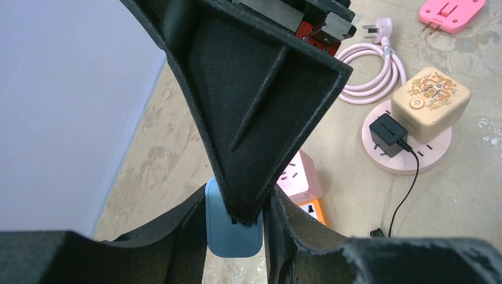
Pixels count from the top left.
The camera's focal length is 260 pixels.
- Suppose each object is pasted where the other one was. Is the pink block at pixel <298, 183> now to the right or left of the pink adapter at pixel <447, 15>?
= right
- To push the pink adapter at pixel <447, 15> away from the pink block at pixel <298, 183>, should I put my hand on the left or right side of the pink adapter at pixel <447, 15>, as seen from the camera?
= left
- Counting pixel rows from the top of the image, which of the pink adapter at pixel <447, 15> or the pink block at pixel <298, 183> has the lower row index?
= the pink adapter
